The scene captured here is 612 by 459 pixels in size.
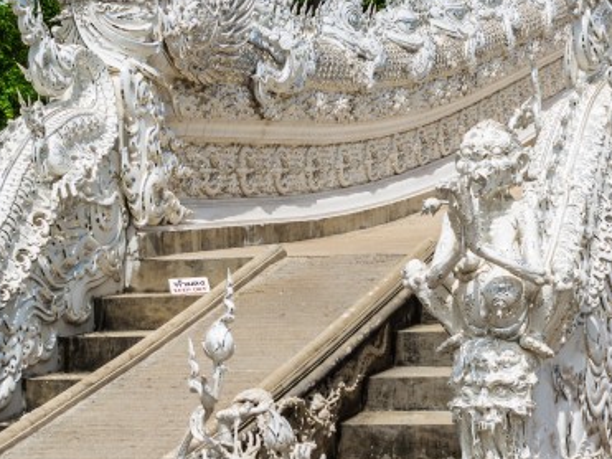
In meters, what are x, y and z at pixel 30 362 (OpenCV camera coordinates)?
(-1.25, 0.60, 8.47)

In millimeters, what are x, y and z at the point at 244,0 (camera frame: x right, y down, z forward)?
(-324, -1211, 9852)

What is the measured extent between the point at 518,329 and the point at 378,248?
3.13 metres

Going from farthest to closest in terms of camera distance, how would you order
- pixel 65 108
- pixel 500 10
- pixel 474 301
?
1. pixel 500 10
2. pixel 65 108
3. pixel 474 301

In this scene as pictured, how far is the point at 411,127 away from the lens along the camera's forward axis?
1198 cm

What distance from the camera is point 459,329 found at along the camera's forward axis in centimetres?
677

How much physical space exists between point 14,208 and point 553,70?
20.1ft

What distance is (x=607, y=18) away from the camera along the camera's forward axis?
8.01 meters

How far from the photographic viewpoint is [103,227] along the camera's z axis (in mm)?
8941

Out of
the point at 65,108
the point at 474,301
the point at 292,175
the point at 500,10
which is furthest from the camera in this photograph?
the point at 500,10

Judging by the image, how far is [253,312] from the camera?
27.8ft

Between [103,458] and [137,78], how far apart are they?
2.51 meters

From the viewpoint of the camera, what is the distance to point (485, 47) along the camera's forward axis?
41.5 feet

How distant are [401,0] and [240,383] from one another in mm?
6540

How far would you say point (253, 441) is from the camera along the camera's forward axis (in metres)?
6.43

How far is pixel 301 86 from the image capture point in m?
10.4

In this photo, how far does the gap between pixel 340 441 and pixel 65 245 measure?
6.12ft

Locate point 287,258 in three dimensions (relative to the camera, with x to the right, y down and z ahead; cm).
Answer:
(-9, 14, 934)

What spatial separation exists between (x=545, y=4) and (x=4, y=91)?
1873cm

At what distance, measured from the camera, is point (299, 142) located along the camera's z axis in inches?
422

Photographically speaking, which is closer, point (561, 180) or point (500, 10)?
point (561, 180)

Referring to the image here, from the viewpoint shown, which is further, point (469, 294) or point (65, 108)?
point (65, 108)
